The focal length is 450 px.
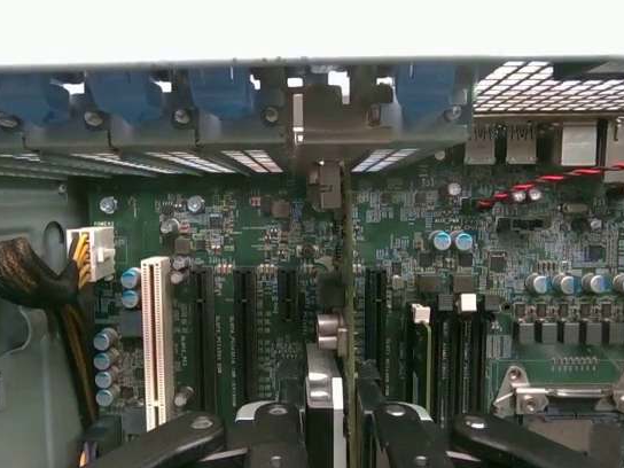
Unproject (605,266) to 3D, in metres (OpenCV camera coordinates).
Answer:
(0.138, 0.015, 0.212)

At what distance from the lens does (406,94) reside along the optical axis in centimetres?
9.0

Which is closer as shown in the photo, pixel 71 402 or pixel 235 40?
pixel 235 40

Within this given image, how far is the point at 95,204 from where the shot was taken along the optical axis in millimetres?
212

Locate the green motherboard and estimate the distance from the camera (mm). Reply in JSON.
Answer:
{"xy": [226, 231], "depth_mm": 213}

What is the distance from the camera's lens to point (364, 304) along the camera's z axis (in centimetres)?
21.2

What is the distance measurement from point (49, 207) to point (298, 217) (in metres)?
0.110

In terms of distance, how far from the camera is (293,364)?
0.217m

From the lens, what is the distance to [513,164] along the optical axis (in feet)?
0.679

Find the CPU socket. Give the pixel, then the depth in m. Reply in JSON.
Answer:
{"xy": [564, 397], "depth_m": 0.211}

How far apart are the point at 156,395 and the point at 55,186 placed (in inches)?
4.11

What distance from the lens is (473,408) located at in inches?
8.49

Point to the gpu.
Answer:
(349, 298)

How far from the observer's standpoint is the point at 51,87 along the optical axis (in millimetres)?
91

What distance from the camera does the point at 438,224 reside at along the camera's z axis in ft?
0.695

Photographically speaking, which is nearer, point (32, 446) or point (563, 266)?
point (32, 446)

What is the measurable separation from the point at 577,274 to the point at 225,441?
0.186 m

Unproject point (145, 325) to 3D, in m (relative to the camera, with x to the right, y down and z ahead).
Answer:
(-0.076, 0.041, 0.203)

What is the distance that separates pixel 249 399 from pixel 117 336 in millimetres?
70

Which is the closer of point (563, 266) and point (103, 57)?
point (103, 57)
